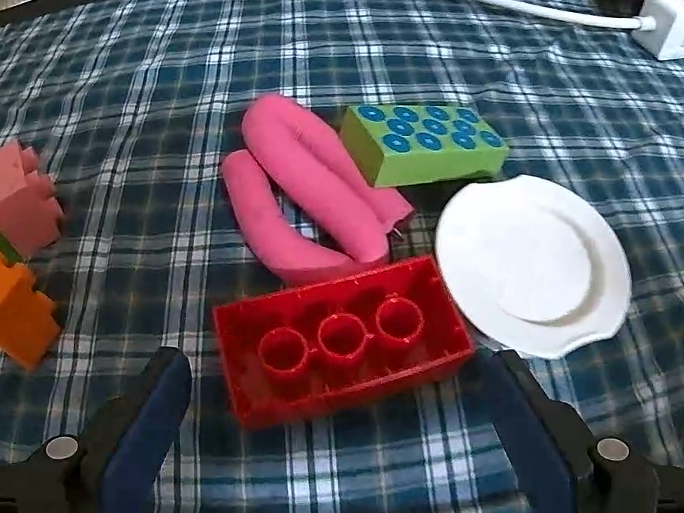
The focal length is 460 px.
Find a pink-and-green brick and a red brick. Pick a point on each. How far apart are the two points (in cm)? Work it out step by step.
Pink-and-green brick: at (3, 205), depth ≈ 13.2 cm
Red brick: at (343, 344), depth ≈ 12.0 cm
Difference in the image plane ≈ 12.4 cm
Depth difference = 13.2 - 12.0 = 1.2 cm
Straight-line distance = √(difference in the image plane² + depth difference²) = √(12.4² + 1.2²) = 12.5 cm
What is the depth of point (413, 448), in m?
0.119
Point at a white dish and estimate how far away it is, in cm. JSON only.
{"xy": [533, 267], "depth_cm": 13.3}
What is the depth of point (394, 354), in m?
0.118
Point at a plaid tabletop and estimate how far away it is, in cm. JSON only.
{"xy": [597, 111], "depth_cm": 21.1}
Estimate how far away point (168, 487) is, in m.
0.109
